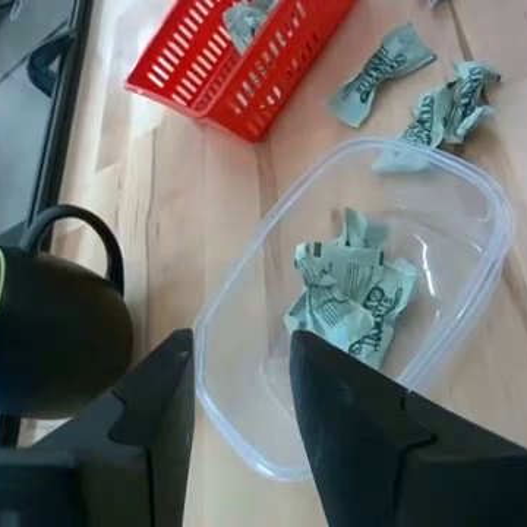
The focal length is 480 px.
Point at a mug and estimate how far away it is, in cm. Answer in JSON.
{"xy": [28, 337], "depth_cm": 25.3}
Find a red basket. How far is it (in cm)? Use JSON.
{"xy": [230, 90], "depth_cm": 28.0}
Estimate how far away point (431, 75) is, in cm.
25.6
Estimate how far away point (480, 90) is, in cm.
23.2
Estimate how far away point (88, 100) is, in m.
0.503
